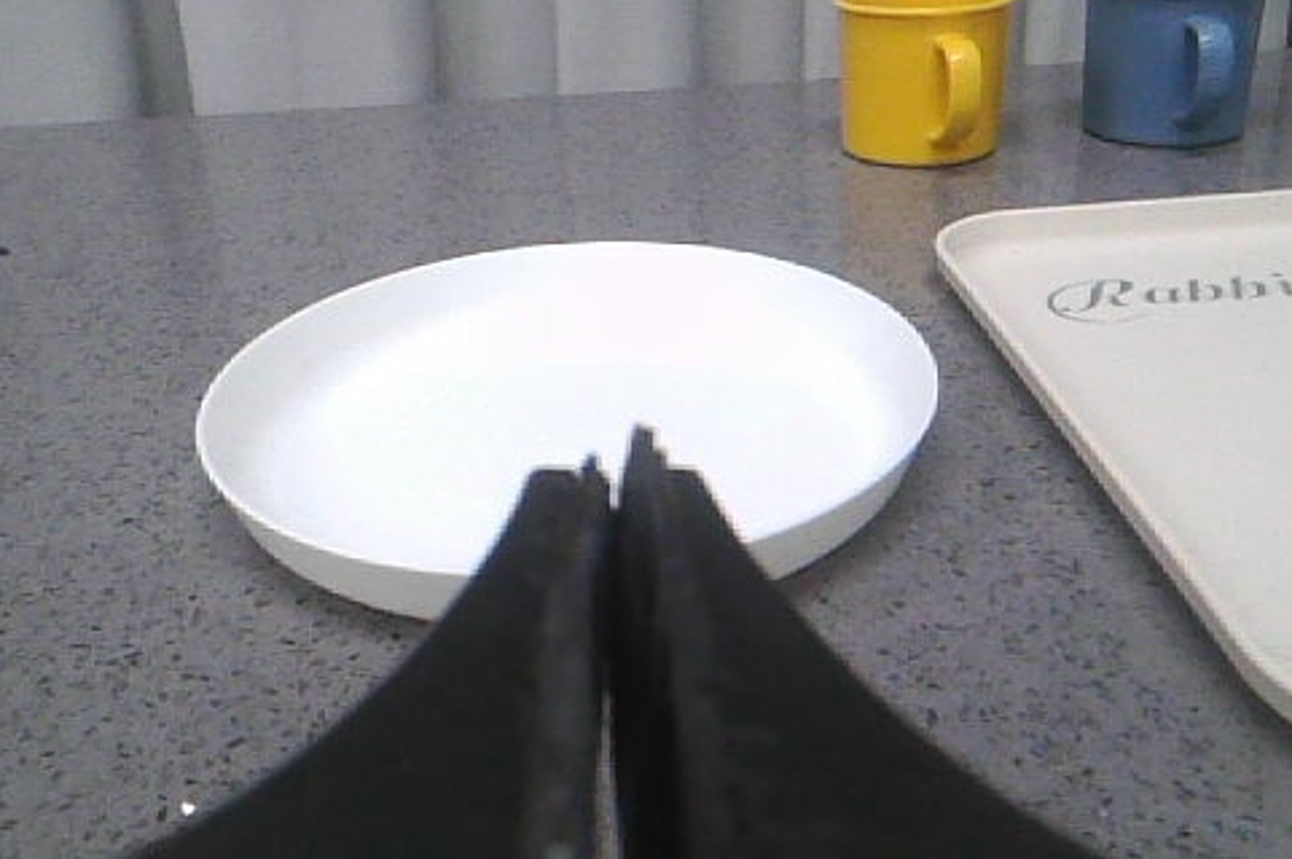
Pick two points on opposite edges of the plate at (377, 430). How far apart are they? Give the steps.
Actual span ≈ 17.7 cm
Edge pixels: (202, 463), (936, 378)
Span in the image = √((936 - 202)² + (463 - 378)²) = 739 px
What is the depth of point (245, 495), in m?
0.31
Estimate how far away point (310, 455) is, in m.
0.34
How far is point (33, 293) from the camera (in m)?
0.47
